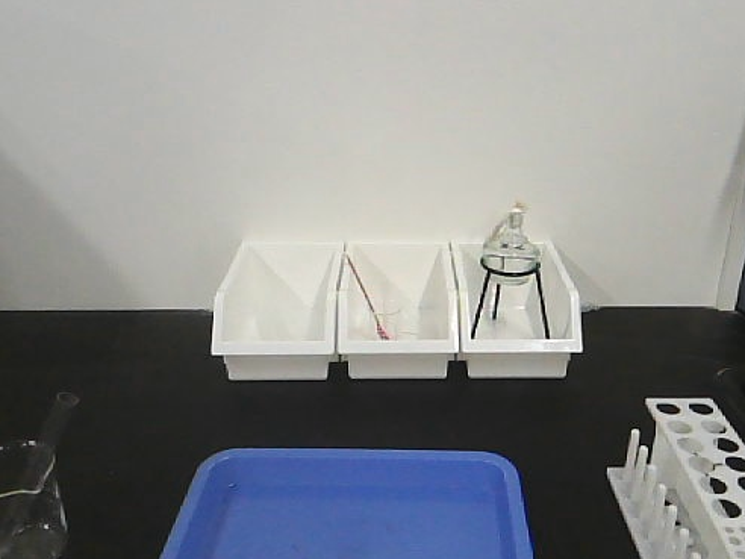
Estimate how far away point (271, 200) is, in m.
1.091
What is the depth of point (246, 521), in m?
0.745
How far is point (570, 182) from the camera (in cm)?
108.7
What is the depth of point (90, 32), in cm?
100.5
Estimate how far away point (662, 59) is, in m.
1.029
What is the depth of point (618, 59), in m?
1.028
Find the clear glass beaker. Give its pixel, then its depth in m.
(23, 520), 0.706 m
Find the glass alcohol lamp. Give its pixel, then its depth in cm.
(506, 255), 102.7 cm
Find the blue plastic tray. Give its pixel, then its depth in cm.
(259, 540), 72.7 cm
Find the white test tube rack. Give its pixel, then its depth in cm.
(718, 529), 61.3 cm
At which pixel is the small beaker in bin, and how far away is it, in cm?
(380, 321), 107.1 cm
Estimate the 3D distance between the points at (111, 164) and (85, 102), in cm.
9.1
